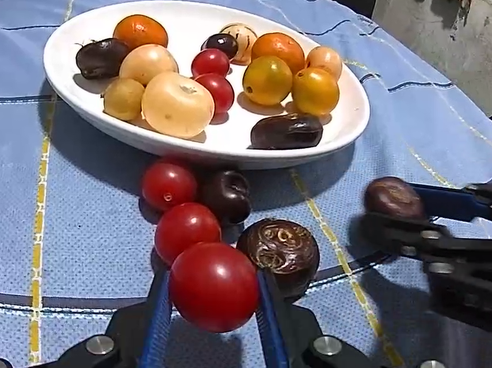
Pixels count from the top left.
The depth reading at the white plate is 337 mm.
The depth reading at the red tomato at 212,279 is 104 mm.
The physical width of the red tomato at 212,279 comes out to 28 mm.
